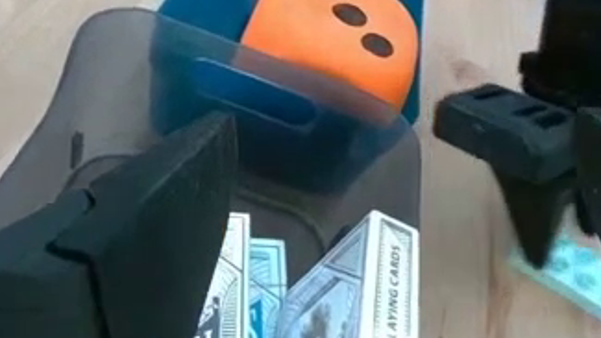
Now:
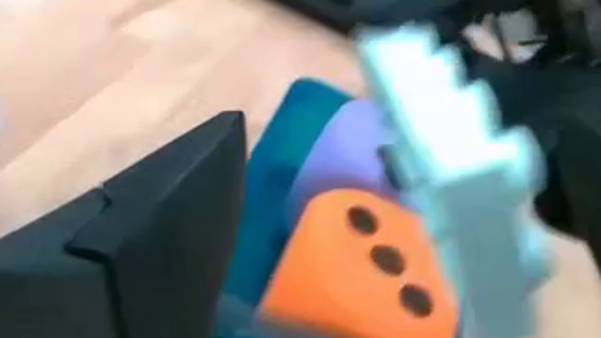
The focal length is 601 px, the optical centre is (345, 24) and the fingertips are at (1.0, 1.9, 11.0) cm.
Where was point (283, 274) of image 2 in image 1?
[256, 22]
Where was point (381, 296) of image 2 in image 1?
[346, 41]
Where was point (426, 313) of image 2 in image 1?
[387, 54]
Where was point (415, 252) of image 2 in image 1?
[374, 10]
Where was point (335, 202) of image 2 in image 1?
out of view
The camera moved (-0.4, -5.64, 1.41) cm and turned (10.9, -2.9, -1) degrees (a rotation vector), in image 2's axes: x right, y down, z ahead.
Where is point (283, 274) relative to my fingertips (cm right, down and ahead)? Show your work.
In image 1: (256, 22)
Lens distortion: small
Without the rotation = (256, 22) rotated by (-10.9, 2.9, 1) degrees = (285, 136)
Shift in y = 136 - 274 = -138 px
Pixels from centre = 136 - 24 = 112 px
Depth = (focal length * move down - pixels from centre * move ahead) / shift = (601 * (-5.64) - 112 * 1.41) / (-138) = (-3389.64 - 157.92) / (-138) = -3547.56 / (-138) = 25.7 cm
Right of the camera = (x - centre x) * depth / focal length = (283 - 345) * 25.7 / 601 = -2.7 cm
Down from the camera = (y - centre y) * depth / focal length = (274 - 24) * 25.7 / 601 = 10.7 cm
From the fingertips = (right, down, depth) - fingertips = (-2.7, 10.7, 25.7) - (1.0, 1.9, 11.0) = (-3.7, 8.8, 14.7) cm
Would closing now pinch that exact spot? no
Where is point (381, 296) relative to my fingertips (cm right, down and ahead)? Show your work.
In image 1: (346, 41)
Lens distortion: small
Without the rotation = (346, 41) rotated by (-10.9, 2.9, 1) degrees = (376, 158)
Shift in y = 158 - 296 = -138 px
Pixels from centre = 158 - 24 = 134 px
Depth = (focal length * move down - pixels from centre * move ahead) / shift = (601 * (-5.64) - 134 * 1.41) / (-138) = (-3389.64 - 188.94) / (-138) = -3578.58 / (-138) = 25.9 cm
Right of the camera = (x - centre x) * depth / focal length = (381 - 345) * 25.9 / 601 = 1.6 cm
Down from the camera = (y - centre y) * depth / focal length = (296 - 24) * 25.9 / 601 = 11.7 cm
From the fingertips = (right, down, depth) - fingertips = (1.6, 11.7, 25.9) - (1.0, 1.9, 11.0) = (0.6, 9.8, 14.9) cm
Would closing now pinch that exact spot? no
